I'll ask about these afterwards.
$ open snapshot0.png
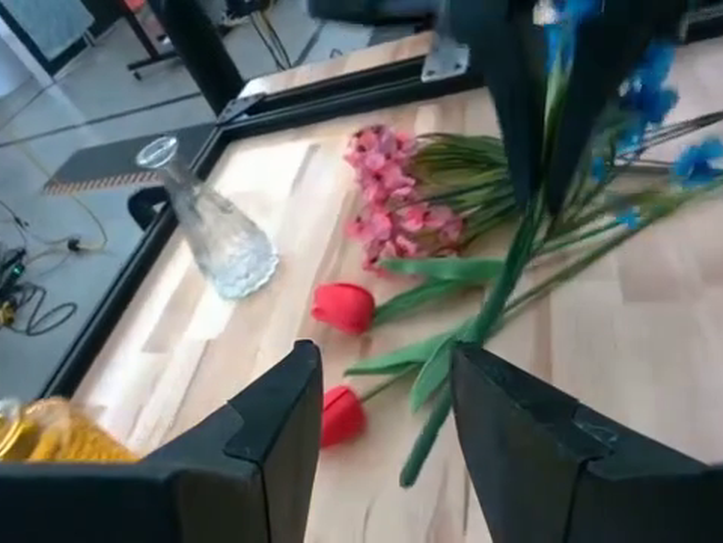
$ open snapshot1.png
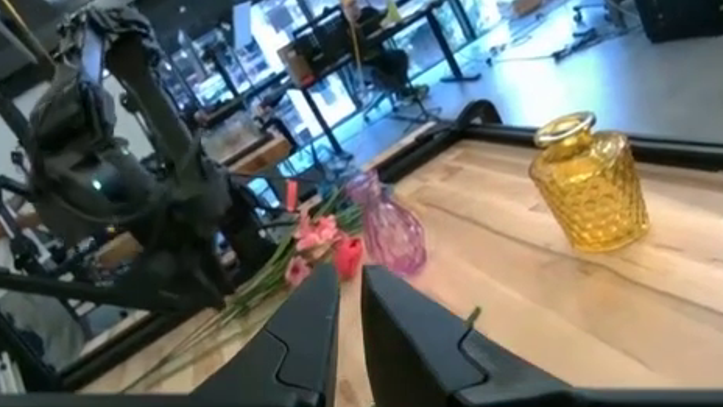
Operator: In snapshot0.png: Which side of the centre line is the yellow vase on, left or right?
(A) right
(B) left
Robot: (B)
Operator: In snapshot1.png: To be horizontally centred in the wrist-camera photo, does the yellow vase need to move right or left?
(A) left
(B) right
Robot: (A)
